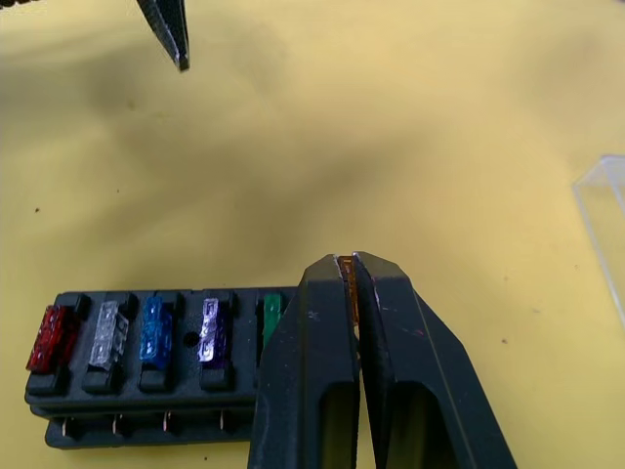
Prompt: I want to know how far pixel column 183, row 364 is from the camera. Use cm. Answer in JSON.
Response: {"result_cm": 11.0}

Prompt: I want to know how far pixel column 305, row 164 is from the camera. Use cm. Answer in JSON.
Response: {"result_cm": 19.3}

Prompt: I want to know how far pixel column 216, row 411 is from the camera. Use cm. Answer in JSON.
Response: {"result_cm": 11.2}

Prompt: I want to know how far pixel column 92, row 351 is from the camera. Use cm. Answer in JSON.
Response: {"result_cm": 10.4}

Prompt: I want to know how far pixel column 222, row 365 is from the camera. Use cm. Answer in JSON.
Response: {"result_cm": 10.6}

